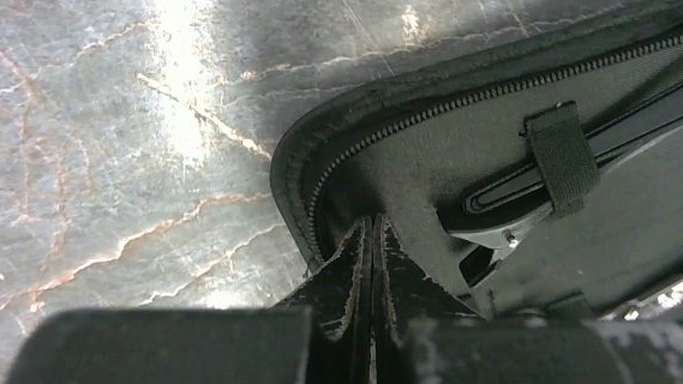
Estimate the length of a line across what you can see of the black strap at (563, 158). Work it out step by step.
Physical size ~ 1.7 cm
Edge pixels: (540, 167), (589, 150)
Apparent size = sqrt((589 - 540)**2 + (167 - 150)**2) = 52 px
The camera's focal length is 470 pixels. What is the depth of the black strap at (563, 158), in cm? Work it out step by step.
Distance from the camera = focal length * physical size / apparent size = 470 * 1.7 / 52 = 15.4 cm
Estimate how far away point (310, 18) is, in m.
0.125
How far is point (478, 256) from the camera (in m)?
0.166
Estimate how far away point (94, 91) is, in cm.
12.3
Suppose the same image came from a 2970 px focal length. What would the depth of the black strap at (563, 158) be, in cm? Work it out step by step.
Distance from the camera = focal length * physical size / apparent size = 2970 * 1.7 / 52 = 97.1 cm
